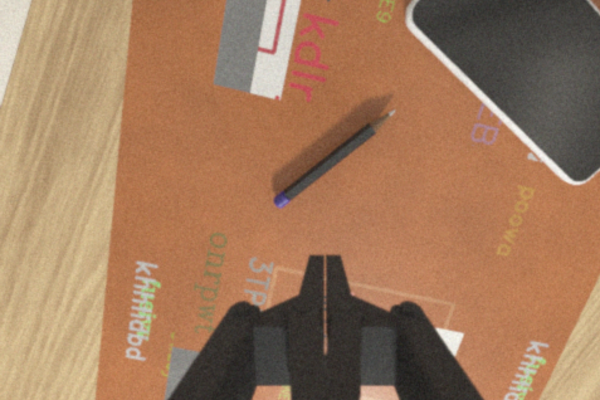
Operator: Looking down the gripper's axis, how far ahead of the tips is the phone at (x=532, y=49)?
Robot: About 87 mm.
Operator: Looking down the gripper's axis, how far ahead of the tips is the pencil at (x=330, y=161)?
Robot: About 90 mm.
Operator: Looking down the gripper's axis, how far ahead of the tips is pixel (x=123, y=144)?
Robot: About 96 mm.
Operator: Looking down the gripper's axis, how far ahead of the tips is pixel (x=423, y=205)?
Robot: About 99 mm.
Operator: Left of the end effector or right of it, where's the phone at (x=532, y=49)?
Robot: Right for the phone at (x=532, y=49).
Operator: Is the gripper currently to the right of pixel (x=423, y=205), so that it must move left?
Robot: No
